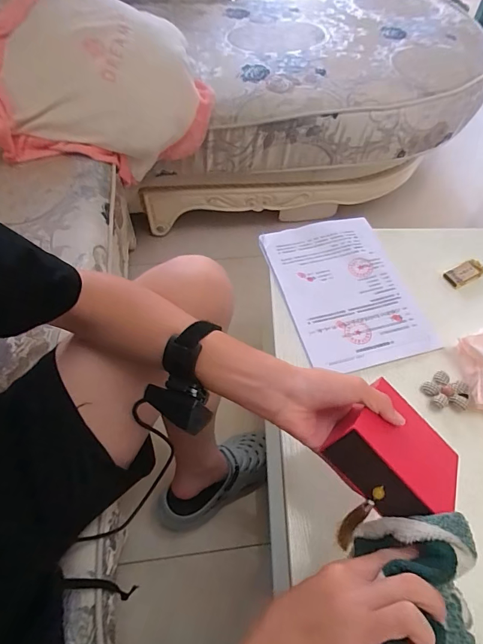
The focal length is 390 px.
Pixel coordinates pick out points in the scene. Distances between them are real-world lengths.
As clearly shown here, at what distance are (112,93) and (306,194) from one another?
604mm

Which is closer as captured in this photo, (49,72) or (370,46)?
(49,72)

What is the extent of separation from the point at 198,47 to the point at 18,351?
0.891 metres

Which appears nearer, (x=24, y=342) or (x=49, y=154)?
(x=24, y=342)

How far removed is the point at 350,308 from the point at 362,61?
2.594ft

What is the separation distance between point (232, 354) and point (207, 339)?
0.098 feet

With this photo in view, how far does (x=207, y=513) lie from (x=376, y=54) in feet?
3.985

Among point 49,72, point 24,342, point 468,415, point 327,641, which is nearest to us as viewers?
point 327,641

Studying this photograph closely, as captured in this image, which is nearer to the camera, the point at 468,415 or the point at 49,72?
the point at 468,415

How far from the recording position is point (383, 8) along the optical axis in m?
1.183

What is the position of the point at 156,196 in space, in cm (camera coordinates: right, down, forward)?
(-24.2, -35.8, 113.8)

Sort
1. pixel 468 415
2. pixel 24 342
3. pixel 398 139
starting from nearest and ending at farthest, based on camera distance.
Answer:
pixel 468 415 < pixel 24 342 < pixel 398 139

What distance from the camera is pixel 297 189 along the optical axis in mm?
1164

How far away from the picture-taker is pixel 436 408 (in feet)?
1.720

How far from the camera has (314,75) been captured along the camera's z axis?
3.267ft

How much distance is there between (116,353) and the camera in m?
0.416

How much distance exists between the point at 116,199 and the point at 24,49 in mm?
311

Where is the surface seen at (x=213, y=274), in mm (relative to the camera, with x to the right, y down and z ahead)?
(-35, -57, 483)

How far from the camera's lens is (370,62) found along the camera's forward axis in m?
1.038

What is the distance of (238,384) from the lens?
0.353 meters

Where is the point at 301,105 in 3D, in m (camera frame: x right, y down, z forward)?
(0.145, -0.519, 0.954)

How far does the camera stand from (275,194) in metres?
1.172

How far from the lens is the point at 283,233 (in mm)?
715
